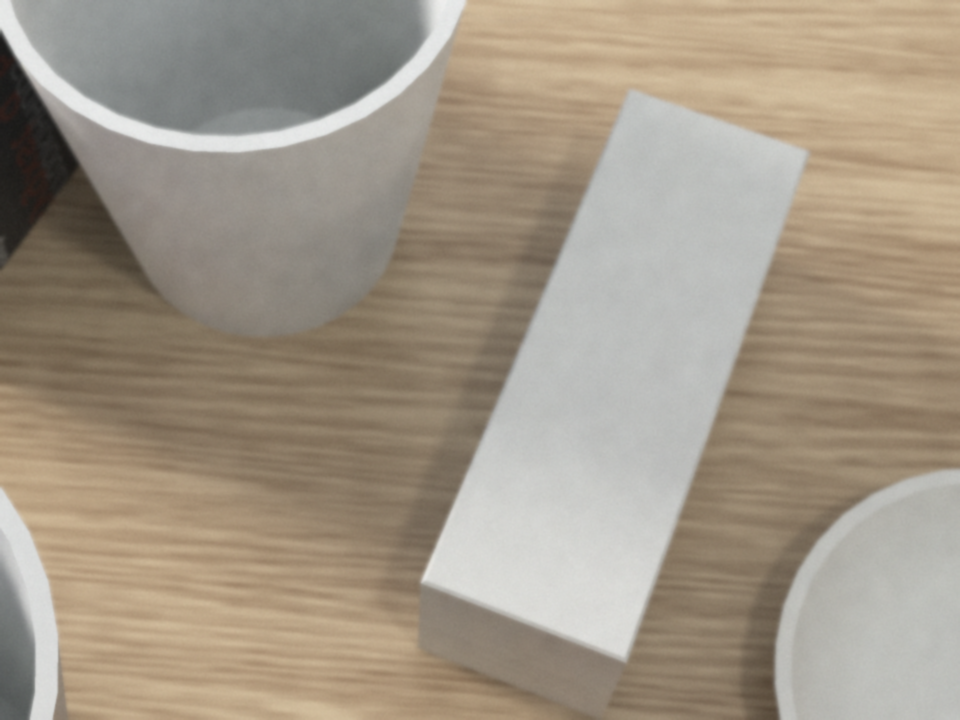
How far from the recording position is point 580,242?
1.112 ft

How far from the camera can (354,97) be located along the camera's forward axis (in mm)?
380

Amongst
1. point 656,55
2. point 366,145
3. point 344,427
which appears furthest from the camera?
point 656,55

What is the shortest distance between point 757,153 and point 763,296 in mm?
45

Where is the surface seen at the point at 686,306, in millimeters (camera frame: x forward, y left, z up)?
(334, -39, 10)

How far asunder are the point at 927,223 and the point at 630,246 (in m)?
0.091

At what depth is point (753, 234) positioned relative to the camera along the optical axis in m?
0.341

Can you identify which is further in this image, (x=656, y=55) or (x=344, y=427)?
(x=656, y=55)

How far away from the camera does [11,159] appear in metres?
0.358

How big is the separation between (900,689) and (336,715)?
0.110 meters

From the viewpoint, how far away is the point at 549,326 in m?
0.331

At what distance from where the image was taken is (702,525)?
361mm

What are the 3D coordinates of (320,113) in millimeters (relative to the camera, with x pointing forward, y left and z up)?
(392, 36, 55)

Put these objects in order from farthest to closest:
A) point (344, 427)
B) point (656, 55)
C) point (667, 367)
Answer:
1. point (656, 55)
2. point (344, 427)
3. point (667, 367)

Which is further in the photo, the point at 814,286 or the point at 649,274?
the point at 814,286

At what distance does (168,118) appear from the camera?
381mm

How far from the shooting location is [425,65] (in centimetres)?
29.3

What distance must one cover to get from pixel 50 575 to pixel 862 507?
161mm

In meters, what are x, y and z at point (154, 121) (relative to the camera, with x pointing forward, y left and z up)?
(0.377, 0.070, 0.051)

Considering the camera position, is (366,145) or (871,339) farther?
(871,339)

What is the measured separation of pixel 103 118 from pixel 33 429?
9.9cm

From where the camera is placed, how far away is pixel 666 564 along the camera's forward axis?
357mm
